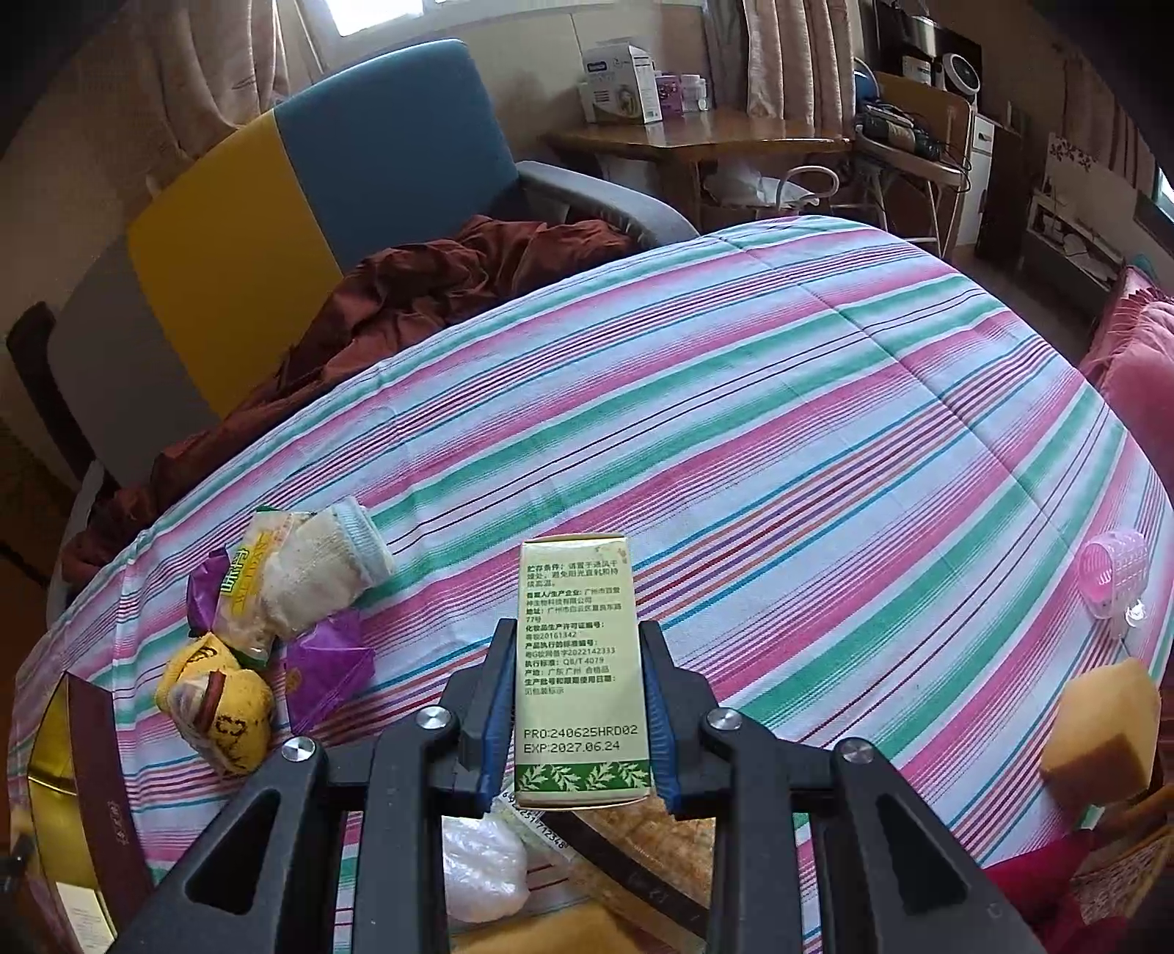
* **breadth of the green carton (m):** 0.029
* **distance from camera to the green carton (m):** 0.101
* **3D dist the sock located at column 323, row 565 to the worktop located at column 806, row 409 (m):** 0.267
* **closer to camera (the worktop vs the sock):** sock
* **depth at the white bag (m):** 0.112
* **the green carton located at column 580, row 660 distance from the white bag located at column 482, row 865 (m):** 0.088
